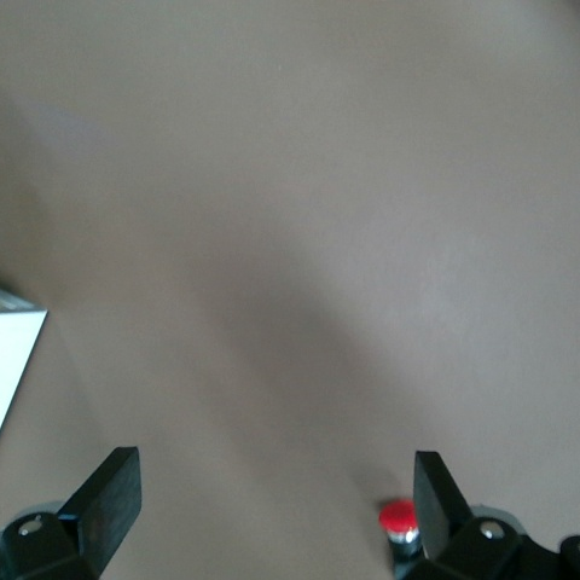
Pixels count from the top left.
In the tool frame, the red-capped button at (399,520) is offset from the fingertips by 8.6 centimeters to the right, 15.9 centimeters down and 21.2 centimeters forward.
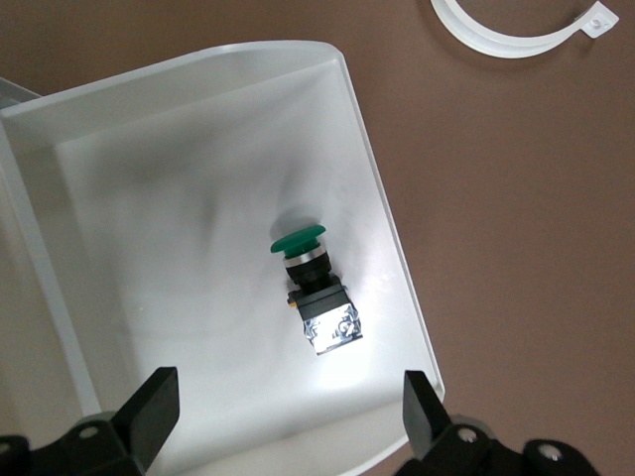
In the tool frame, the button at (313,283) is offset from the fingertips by 0.7 centimeters to the right, 2.1 centimeters up and 9.0 centimeters forward.
